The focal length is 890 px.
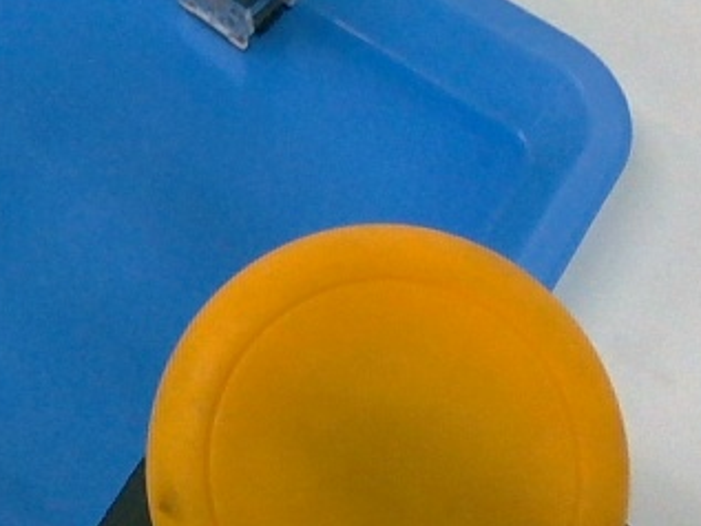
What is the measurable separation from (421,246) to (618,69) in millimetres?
285

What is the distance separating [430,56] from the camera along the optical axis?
1.029ft

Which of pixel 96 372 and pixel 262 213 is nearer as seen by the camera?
pixel 96 372

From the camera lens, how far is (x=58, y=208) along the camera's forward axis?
279 mm

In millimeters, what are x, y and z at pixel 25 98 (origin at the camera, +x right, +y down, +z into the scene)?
(-112, -57, 293)

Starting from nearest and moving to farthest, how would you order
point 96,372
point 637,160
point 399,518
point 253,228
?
1. point 399,518
2. point 96,372
3. point 253,228
4. point 637,160

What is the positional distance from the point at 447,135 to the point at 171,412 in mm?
250

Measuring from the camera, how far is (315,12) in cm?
32.2

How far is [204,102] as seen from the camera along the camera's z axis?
302 mm

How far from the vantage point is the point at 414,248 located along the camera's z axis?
77 mm

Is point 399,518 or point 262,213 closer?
point 399,518

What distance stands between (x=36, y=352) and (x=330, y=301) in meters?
0.21

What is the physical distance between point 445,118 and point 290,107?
5.5cm

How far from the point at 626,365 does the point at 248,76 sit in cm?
15.9

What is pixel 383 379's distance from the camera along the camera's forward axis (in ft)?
0.24

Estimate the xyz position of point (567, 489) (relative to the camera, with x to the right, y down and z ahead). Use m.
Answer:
(0.017, 0.018, 0.073)

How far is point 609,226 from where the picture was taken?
0.31m

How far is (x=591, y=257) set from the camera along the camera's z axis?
305 mm

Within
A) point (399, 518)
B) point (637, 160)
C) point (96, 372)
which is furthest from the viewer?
point (637, 160)

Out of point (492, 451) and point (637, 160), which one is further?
point (637, 160)

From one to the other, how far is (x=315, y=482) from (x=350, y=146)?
24.0cm

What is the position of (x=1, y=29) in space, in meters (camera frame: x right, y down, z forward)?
(-0.125, -0.084, 0.302)

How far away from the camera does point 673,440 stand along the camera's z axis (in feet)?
0.94
